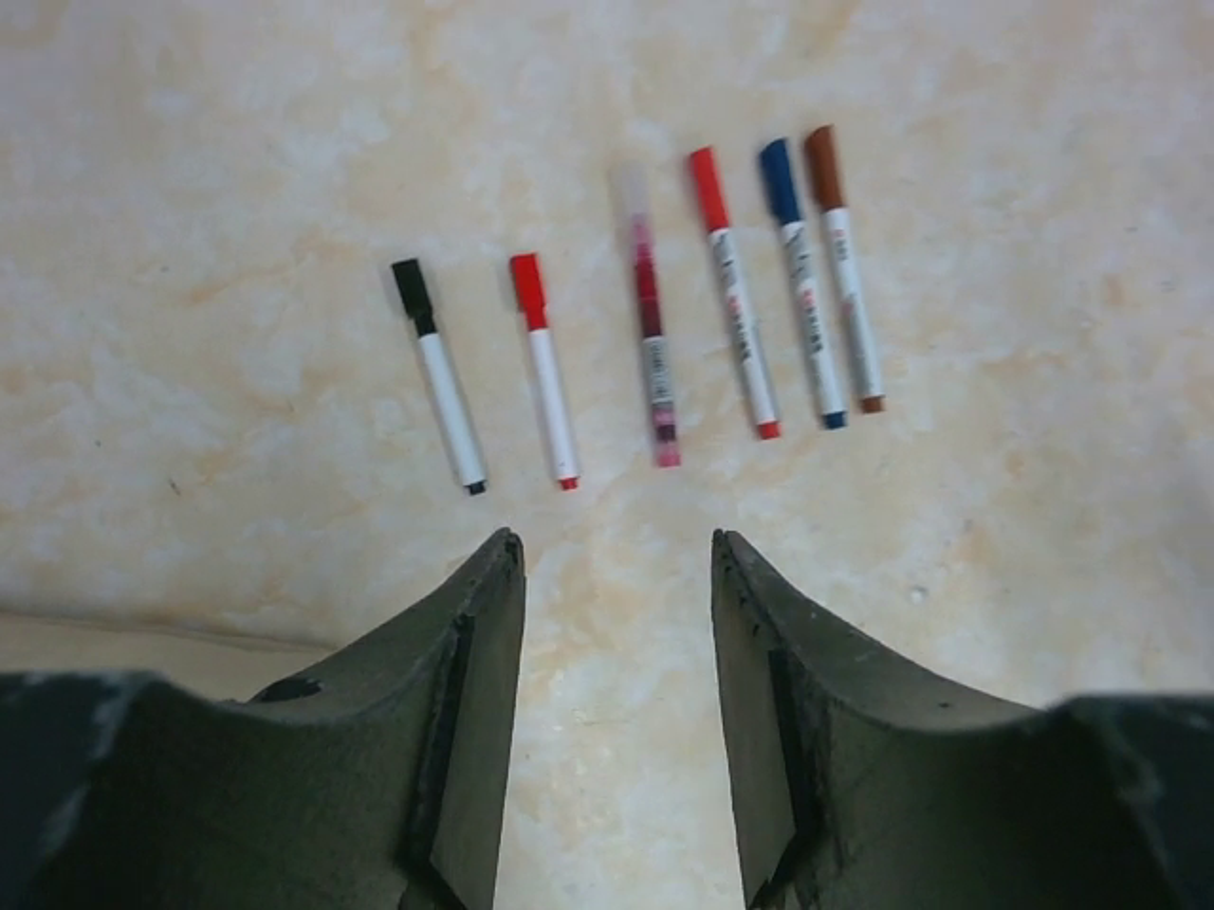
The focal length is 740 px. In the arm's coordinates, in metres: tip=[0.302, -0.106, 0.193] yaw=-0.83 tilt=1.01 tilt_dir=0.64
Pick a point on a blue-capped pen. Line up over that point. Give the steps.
Blue-capped pen: at (801, 285)
Where the gripper would land: (565, 553)
Error right in the image ≈ 0.110 m
Error up in the image ≈ 0.125 m
Image right, in the arm's axes = (cos(yaw), sin(yaw)) = (cos(-0.83), sin(-0.83)) = (0.675, -0.738)
Image up, in the arm's axes = (-sin(yaw), cos(yaw)) = (0.738, 0.675)
Move = error right × image right + error up × image up = 0.110 × (0.675, -0.738) + 0.125 × (0.738, 0.675) = (0.167, 0.003) m
New position = tip + move = (0.302, -0.106) + (0.167, 0.003) = (0.469, -0.103) m
Length of the move = √(0.167² + 0.003²) = 0.167 m
Lined up to begin with (within 0.02 m)? 0.167 ≥ 0.02, so no
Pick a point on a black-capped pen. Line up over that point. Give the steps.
Black-capped pen: at (439, 376)
Where the gripper would land: (565, 553)
Error right in the image ≈ -0.055 m
Error up in the image ≈ 0.075 m
Image right, in the arm's axes = (cos(yaw), sin(yaw)) = (cos(-0.83), sin(-0.83)) = (0.675, -0.738)
Image up, in the arm's axes = (-sin(yaw), cos(yaw)) = (0.738, 0.675)
Move = error right × image right + error up × image up = -0.055 × (0.675, -0.738) + 0.075 × (0.738, 0.675) = (0.018, 0.091) m
New position = tip + move = (0.302, -0.106) + (0.018, 0.091) = (0.320, -0.015) m
Length of the move = √(0.018² + 0.091²) = 0.093 m
Lined up to begin with (within 0.02 m)? 0.093 ≥ 0.02, so no
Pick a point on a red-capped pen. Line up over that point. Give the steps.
Red-capped pen: at (545, 372)
Where the gripper would land: (565, 553)
Error right in the image ≈ -0.010 m
Error up in the image ≈ 0.078 m
Image right, in the arm's axes = (cos(yaw), sin(yaw)) = (cos(-0.83), sin(-0.83)) = (0.675, -0.738)
Image up, in the arm's axes = (-sin(yaw), cos(yaw)) = (0.738, 0.675)
Move = error right × image right + error up × image up = -0.010 × (0.675, -0.738) + 0.078 × (0.738, 0.675) = (0.051, 0.060) m
New position = tip + move = (0.302, -0.106) + (0.051, 0.060) = (0.353, -0.046) m
Length of the move = √(0.051² + 0.060²) = 0.079 m
Lined up to begin with (within 0.02 m)? 0.079 ≥ 0.02, so no
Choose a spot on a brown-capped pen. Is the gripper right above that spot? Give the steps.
Brown-capped pen: at (845, 266)
Where the gripper would land: (565, 553)
Error right in the image ≈ 0.132 m
Error up in the image ≈ 0.135 m
Image right, in the arm's axes = (cos(yaw), sin(yaw)) = (cos(-0.83), sin(-0.83)) = (0.675, -0.738)
Image up, in the arm's axes = (-sin(yaw), cos(yaw)) = (0.738, 0.675)
Move = error right × image right + error up × image up = 0.132 × (0.675, -0.738) + 0.135 × (0.738, 0.675) = (0.189, -0.006) m
New position = tip + move = (0.302, -0.106) + (0.189, -0.006) = (0.491, -0.112) m
Length of the move = √(0.189² + (-0.006)²) = 0.189 m
Lined up (within 0.02 m)? 0.189 ≥ 0.02, so no
